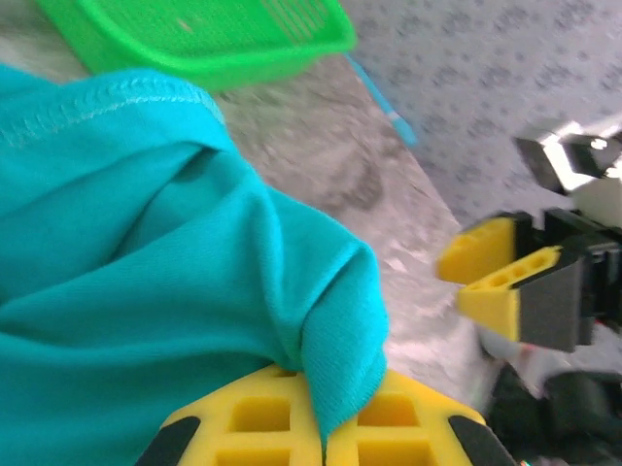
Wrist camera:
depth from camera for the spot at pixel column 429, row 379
around 45.1 cm
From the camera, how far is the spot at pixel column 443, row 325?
around 51.6 cm
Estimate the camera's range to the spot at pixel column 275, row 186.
around 43.9 cm
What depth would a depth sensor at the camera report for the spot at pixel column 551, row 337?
around 21.5 cm
